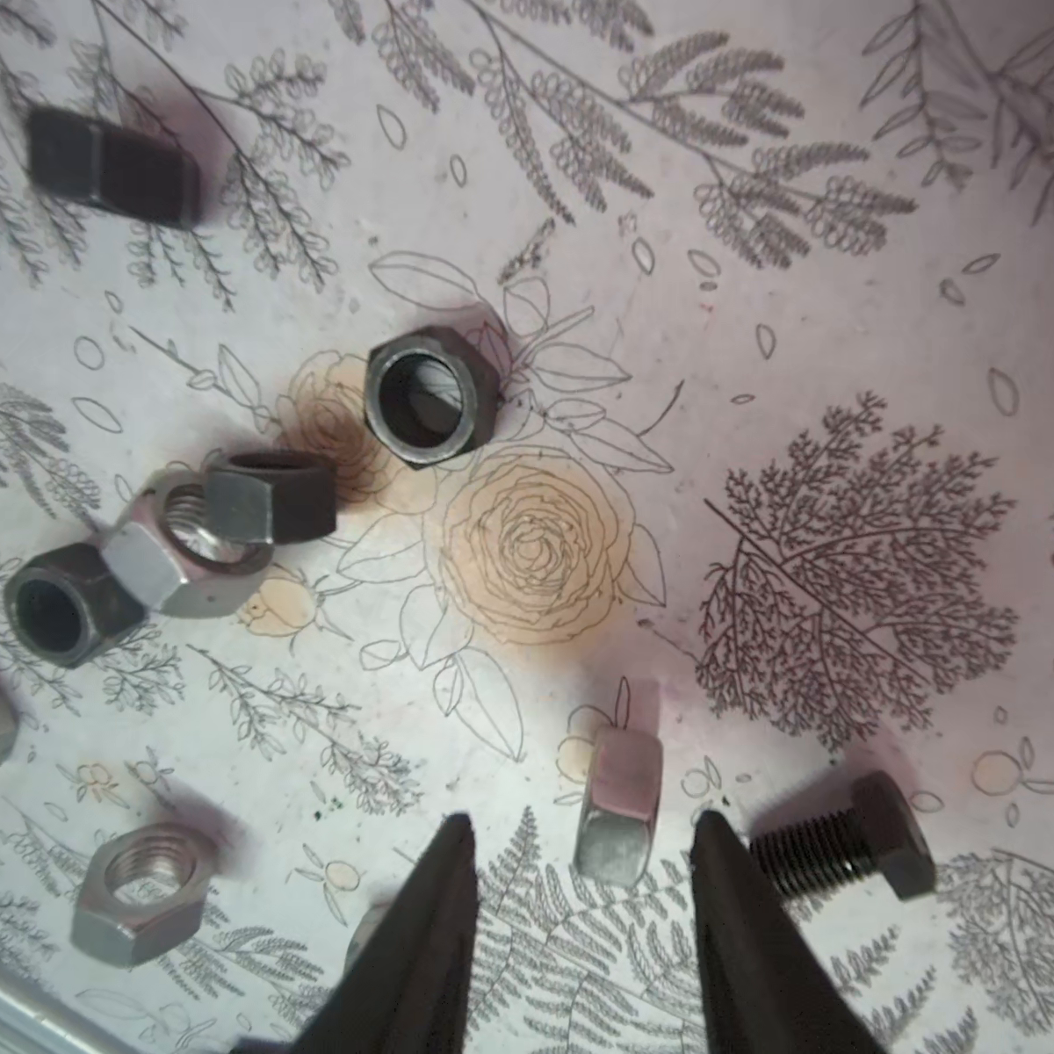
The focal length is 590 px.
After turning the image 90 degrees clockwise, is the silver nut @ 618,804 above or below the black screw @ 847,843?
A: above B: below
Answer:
A
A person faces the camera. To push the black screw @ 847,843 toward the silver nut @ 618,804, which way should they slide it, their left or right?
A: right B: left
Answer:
A
